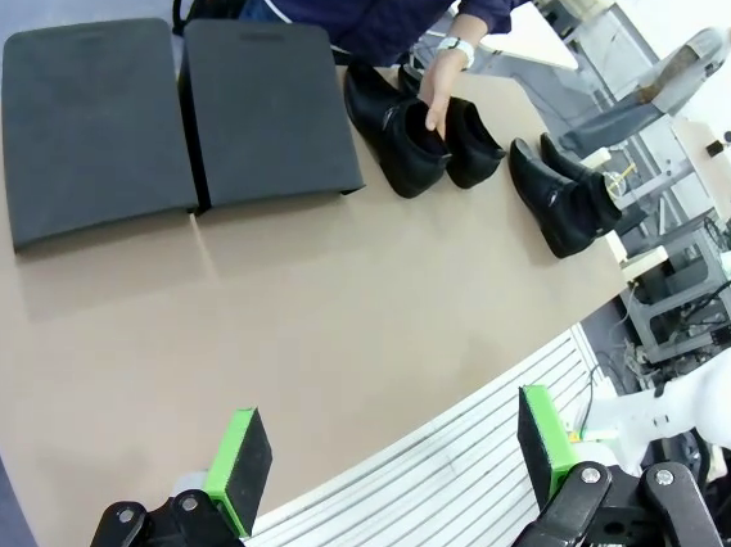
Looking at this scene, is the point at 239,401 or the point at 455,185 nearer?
the point at 239,401

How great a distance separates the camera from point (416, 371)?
62.4cm

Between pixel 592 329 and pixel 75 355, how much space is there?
8.193ft

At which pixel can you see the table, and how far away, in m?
(359, 321), 0.608 m

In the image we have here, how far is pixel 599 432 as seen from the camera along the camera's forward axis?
874 millimetres

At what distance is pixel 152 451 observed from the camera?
0.427 meters

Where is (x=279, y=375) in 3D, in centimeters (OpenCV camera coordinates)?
(-10.1, 11.9, 52.9)

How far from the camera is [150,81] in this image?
0.468 metres

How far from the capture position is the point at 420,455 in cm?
72.9

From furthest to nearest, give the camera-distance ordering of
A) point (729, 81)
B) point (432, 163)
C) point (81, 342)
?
point (729, 81), point (432, 163), point (81, 342)

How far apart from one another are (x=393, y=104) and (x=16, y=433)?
2.260 ft

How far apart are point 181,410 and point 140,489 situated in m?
0.099

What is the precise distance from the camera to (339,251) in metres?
0.635

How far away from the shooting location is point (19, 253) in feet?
1.383

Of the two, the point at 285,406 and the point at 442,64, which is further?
the point at 442,64

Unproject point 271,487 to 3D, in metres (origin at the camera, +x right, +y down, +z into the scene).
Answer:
(-0.106, 0.237, 0.475)

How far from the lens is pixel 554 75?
3409 millimetres

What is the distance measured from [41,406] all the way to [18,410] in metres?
0.028
